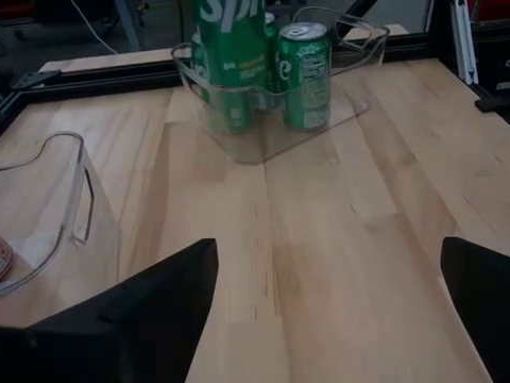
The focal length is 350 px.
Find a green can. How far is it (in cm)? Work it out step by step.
Location: (305, 48)
Opposite edges: (304, 22), (304, 130)
Apparent span = 130 − 22 = 108 px
True span ≈ 12.6 cm
Depth = focal length × true span / apparent span = 350 × 12.6 / 108 = 40.8 cm
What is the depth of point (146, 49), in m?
2.513
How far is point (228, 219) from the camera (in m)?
0.362
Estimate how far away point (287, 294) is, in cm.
29.5
